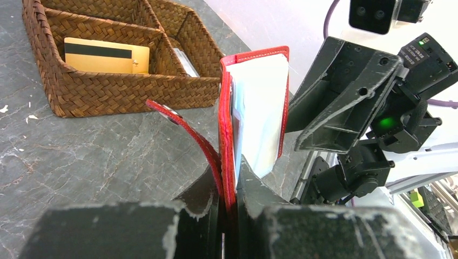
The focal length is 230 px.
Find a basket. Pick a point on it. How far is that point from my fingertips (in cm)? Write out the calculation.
Where the fingertips would meet: pixel (229, 159), depth ≈ 14.9 cm
Basket: pixel (85, 94), depth ≈ 26.1 cm
Ahead = object depth - fingertip depth = 26.1 - 14.9 = 11.2 cm
Right of the fingertips ≈ -16.5 cm
Down from the fingertips ≈ -5.9 cm
Distance = √(ahead² + right² + down²) = √(11.2² + (-16.5)² + (-5.9)²) = 20.8 cm
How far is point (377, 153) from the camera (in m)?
0.404
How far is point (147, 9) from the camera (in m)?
0.377
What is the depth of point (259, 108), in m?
0.159
